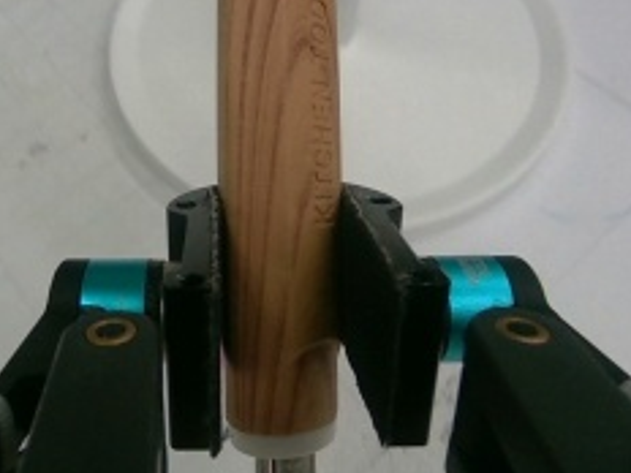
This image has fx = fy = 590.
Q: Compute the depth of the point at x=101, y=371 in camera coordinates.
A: Approximately 61 millimeters
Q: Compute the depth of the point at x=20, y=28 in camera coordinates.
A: Approximately 274 millimeters
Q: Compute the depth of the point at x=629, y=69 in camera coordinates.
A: Approximately 285 millimeters
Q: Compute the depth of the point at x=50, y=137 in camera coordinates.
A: Approximately 246 millimeters
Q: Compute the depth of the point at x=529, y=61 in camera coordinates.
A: Approximately 267 millimeters
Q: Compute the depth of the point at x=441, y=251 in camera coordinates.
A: Approximately 235 millimeters
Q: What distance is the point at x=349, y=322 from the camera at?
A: Approximately 95 millimeters
